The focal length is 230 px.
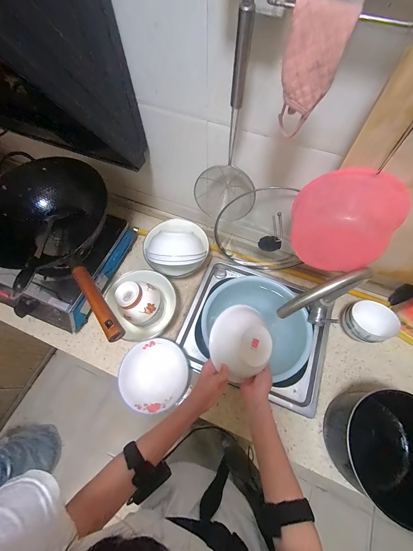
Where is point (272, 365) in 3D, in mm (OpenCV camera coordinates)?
(197, 269, 677)

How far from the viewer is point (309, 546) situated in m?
0.31

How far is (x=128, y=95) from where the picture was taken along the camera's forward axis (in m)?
0.49

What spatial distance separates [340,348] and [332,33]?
685mm

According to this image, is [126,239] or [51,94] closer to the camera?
[51,94]

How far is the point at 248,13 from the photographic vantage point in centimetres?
28.2

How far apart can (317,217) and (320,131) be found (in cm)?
16.8

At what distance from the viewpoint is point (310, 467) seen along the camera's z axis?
552mm

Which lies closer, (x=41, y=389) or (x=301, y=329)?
(x=301, y=329)

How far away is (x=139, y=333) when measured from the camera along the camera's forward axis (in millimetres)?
659

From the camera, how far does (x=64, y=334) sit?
69.3cm

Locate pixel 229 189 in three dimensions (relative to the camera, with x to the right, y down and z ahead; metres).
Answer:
(0.062, -0.234, 0.617)

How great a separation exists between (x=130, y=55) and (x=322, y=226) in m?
0.49

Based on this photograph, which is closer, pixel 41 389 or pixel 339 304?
pixel 339 304

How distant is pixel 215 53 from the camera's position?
1.279 feet

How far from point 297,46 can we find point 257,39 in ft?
0.48

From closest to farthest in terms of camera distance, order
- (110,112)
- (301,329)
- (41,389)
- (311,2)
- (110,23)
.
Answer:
(311,2) → (110,23) → (110,112) → (301,329) → (41,389)

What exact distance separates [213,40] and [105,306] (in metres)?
0.51

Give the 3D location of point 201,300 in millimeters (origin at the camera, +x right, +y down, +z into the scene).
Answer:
(-15, 79, 730)

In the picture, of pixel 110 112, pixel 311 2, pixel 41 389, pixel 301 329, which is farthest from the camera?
pixel 41 389

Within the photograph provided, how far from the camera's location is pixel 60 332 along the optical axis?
2.284 ft

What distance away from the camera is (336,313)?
0.71 m

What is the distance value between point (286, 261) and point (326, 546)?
141.5cm
